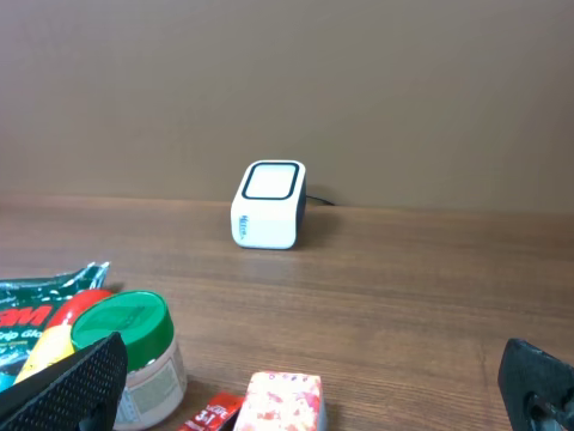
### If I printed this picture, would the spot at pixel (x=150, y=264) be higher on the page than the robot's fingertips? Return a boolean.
True.

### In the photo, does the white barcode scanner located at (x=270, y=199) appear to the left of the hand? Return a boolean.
True

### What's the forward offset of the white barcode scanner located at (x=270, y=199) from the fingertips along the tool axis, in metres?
0.409 m.

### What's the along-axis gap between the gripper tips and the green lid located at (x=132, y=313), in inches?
5.9 in.

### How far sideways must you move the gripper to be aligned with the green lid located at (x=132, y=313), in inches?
Left by 5.2 in.

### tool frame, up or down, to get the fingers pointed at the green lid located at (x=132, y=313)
Down.

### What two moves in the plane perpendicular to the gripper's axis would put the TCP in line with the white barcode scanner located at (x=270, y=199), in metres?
Left by 0.060 m / down by 0.127 m.

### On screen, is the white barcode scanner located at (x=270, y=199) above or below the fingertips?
Above.

